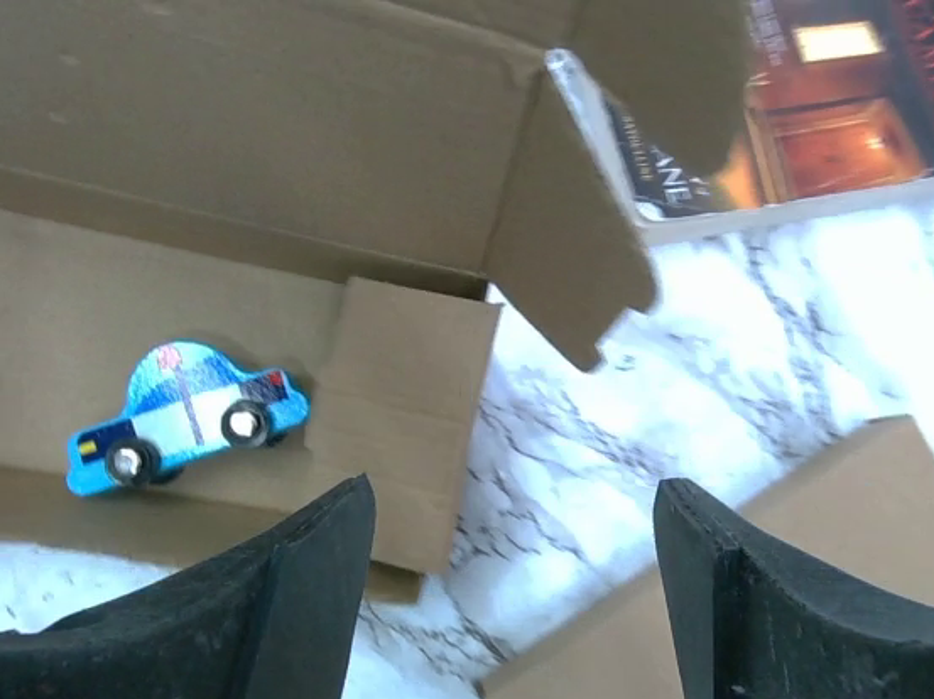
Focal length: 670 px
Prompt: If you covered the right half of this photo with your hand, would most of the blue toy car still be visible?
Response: yes

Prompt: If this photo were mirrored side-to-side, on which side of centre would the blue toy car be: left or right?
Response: right

